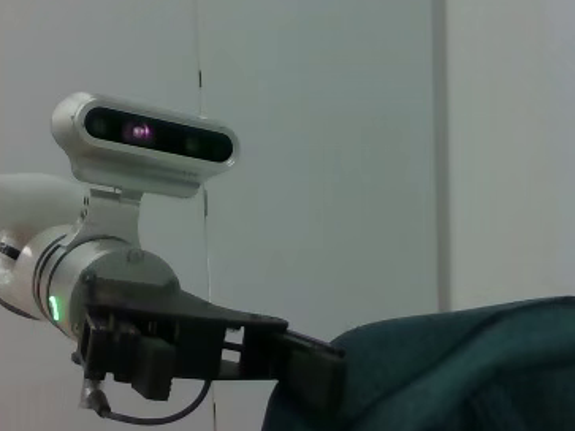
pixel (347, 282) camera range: 149.3 cm
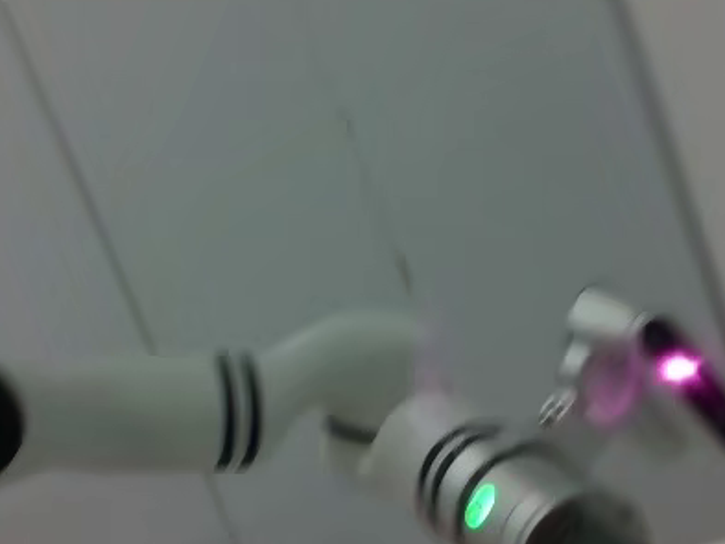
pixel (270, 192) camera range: 149.0 cm
